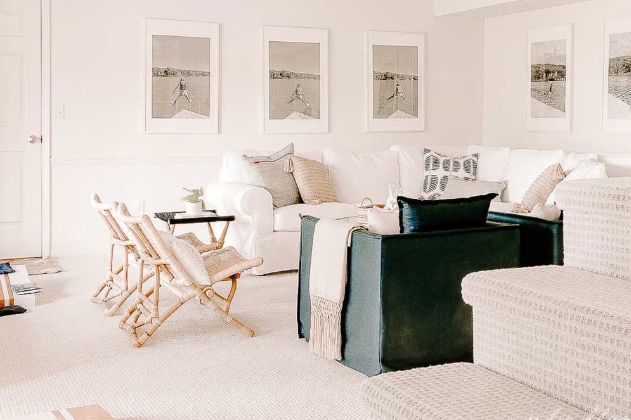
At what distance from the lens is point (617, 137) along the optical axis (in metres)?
6.74

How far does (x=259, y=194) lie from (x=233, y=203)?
0.23m

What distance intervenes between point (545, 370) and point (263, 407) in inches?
65.8

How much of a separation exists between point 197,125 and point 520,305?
5.56 m

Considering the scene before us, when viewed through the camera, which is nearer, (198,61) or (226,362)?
(226,362)

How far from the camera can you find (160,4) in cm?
676

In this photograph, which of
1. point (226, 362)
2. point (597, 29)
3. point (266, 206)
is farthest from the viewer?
point (597, 29)

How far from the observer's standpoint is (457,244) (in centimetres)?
349

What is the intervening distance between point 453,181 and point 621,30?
2.00 m

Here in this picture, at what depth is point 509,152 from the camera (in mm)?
6891

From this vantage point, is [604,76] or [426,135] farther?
[426,135]

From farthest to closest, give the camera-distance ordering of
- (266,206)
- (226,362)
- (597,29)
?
(597,29)
(266,206)
(226,362)

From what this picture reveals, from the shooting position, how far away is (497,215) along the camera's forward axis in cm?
394

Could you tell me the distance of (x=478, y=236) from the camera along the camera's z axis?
3559 mm

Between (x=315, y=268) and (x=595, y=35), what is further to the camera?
(x=595, y=35)

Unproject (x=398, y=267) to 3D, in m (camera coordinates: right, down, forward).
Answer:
(0.37, 0.26, 3.35)

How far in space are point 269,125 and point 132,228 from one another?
139 inches

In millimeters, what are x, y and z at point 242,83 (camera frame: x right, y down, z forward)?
(-704, -1217, 7164)

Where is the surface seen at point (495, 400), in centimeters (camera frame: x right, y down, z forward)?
(39, 41, 161)

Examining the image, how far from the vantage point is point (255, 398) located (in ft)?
10.6

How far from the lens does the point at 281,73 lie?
730cm

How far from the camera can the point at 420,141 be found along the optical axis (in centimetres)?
807

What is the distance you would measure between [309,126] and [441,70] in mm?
1716
